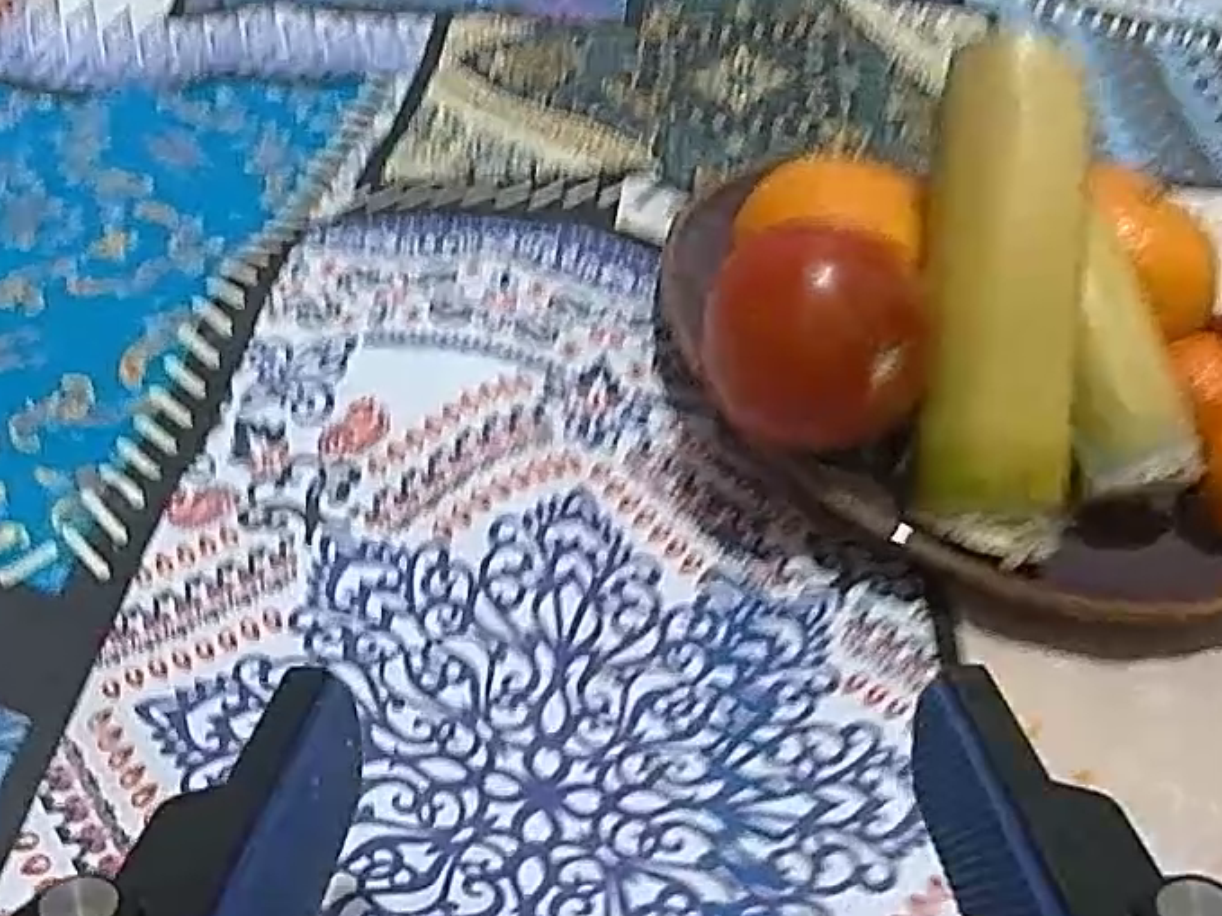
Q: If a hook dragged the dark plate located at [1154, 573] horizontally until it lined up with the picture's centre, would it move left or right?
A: left
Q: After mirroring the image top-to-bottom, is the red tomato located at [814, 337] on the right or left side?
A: right
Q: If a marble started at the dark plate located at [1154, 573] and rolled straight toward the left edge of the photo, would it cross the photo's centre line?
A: yes
